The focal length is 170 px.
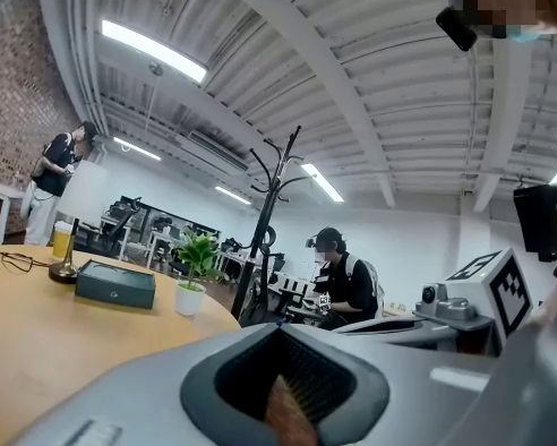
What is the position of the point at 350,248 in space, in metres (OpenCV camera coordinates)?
(1.575, 0.540, 3.560)

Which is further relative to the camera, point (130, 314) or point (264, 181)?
point (264, 181)

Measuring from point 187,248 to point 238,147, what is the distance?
3.513m

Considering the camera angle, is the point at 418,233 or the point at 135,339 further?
the point at 418,233

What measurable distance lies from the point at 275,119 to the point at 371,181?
87.44 inches

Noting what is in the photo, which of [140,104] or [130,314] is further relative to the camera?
[140,104]

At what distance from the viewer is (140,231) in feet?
14.972

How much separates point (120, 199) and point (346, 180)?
19.607 feet

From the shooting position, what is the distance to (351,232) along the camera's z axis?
366.5cm

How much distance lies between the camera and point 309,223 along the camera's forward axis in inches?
174.02

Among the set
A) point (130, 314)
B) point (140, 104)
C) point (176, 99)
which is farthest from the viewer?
point (140, 104)

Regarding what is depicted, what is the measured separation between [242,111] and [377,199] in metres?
3.188

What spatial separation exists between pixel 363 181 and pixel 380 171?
1.127 metres

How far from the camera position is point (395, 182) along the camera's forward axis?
300.2 centimetres

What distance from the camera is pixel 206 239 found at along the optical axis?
0.545 m

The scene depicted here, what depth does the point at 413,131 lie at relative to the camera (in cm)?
177.8

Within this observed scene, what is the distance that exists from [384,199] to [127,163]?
6.744 m

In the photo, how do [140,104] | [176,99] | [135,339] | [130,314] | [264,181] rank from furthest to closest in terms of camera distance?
[264,181] > [140,104] > [176,99] > [130,314] > [135,339]

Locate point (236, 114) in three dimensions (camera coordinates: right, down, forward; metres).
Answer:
(-0.677, -1.767, 2.539)

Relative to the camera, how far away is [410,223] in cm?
294.1

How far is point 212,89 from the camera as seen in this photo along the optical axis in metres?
2.143

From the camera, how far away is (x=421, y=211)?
2.853 meters

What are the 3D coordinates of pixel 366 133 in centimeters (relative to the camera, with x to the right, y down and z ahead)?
(111.0, -117.0, 195.7)
